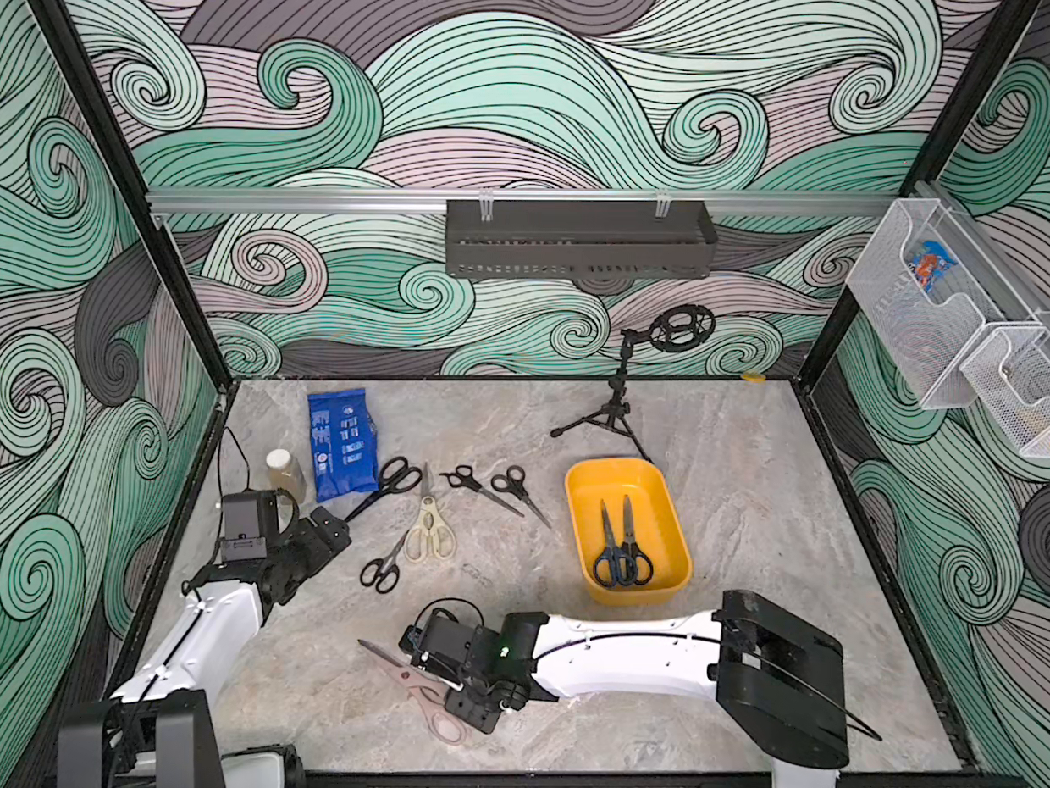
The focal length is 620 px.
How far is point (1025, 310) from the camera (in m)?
0.735
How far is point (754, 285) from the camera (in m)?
1.119
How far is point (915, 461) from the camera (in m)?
0.977
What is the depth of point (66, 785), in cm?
40.8
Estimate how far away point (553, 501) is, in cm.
105.4
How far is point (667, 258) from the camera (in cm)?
91.4
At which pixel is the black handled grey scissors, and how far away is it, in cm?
(384, 574), 95.9 cm
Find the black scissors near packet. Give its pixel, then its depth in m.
(395, 476), 1.079 m
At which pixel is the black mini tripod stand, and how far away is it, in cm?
(671, 329), 95.3 cm
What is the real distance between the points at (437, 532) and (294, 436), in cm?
34.9
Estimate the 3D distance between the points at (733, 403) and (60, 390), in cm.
111.9
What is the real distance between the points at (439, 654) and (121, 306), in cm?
73.2
